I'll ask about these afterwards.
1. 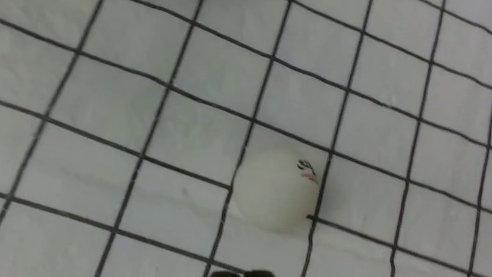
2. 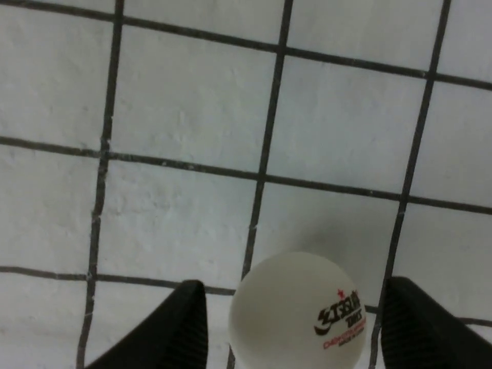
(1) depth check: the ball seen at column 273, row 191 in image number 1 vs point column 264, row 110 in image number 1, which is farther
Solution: point column 264, row 110 in image number 1
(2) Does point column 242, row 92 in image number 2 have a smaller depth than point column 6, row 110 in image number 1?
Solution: yes
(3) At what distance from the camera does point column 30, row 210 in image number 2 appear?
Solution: 150 mm
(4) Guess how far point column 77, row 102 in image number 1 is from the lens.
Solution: 263 mm
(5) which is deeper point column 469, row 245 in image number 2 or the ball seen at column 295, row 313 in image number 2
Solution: point column 469, row 245 in image number 2
